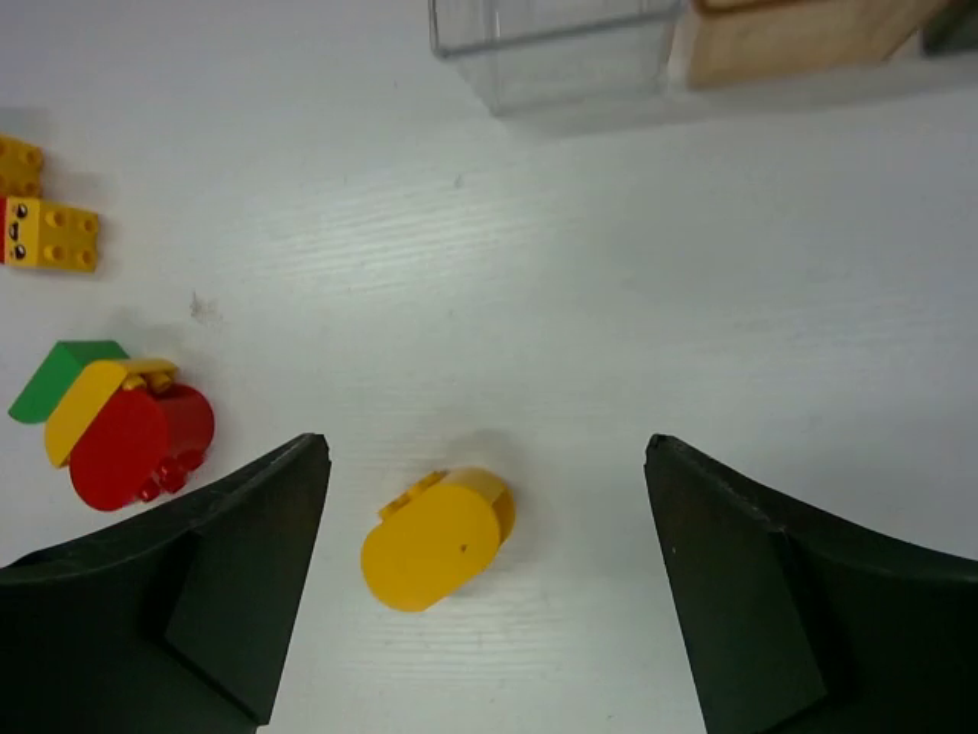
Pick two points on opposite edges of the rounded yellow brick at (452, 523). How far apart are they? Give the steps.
Real size ≈ 7.0 cm
Endpoints: (366, 586), (508, 484)
Apparent size = √((508 - 366)² + (586 - 484)²) = 175 px
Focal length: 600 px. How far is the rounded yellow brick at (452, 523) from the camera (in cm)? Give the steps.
Distance from the camera = focal length × real size / apparent size = 600 × 7.0 / 175 = 24.0 cm
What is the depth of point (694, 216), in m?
0.236
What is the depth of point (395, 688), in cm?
27.4
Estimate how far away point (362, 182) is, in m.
0.268
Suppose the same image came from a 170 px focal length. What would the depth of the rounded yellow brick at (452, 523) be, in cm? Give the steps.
Distance from the camera = focal length × real size / apparent size = 170 × 7.0 / 175 = 6.8 cm
